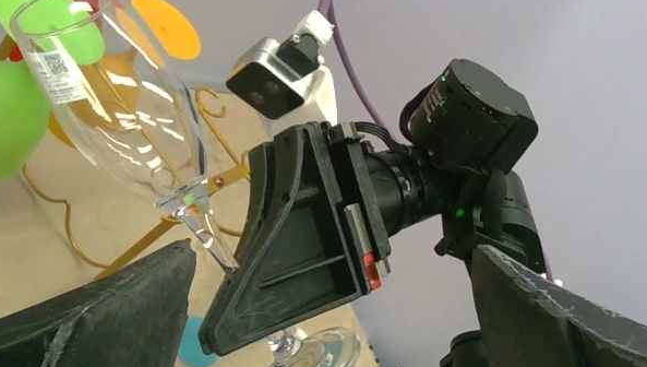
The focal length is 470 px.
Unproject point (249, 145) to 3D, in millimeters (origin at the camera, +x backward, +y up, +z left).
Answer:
(-1019, 81, 157)

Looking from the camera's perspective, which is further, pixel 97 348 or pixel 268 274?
pixel 268 274

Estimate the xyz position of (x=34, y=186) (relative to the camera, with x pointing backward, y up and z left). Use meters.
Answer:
(-0.639, -0.003, 0.377)

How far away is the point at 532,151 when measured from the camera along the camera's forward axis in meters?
0.805

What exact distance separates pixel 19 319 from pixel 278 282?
0.524ft

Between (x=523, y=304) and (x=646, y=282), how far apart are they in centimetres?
78.7

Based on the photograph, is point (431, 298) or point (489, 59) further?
point (431, 298)

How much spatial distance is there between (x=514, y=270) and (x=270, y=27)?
927 millimetres

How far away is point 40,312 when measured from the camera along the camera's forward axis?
0.091 meters

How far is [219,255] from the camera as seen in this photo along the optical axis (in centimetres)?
24.0

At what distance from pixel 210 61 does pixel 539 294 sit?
3.179 ft

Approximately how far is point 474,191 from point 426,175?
3.8 cm

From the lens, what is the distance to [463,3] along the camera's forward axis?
2.842ft

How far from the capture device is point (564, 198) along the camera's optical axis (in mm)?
778

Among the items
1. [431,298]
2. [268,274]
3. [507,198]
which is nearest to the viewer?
[268,274]

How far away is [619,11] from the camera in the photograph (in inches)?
28.01

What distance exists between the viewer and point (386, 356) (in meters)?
1.016

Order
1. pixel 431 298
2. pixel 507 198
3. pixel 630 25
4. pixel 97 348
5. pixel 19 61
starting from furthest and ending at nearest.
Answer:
pixel 431 298, pixel 630 25, pixel 19 61, pixel 507 198, pixel 97 348

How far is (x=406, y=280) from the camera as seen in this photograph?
3.184 ft

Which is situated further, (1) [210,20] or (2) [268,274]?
(1) [210,20]

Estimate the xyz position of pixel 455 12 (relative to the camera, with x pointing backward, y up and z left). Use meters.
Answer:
(-0.875, 0.328, -0.254)

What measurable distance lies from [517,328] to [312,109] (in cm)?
20.3

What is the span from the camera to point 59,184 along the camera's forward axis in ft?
2.201
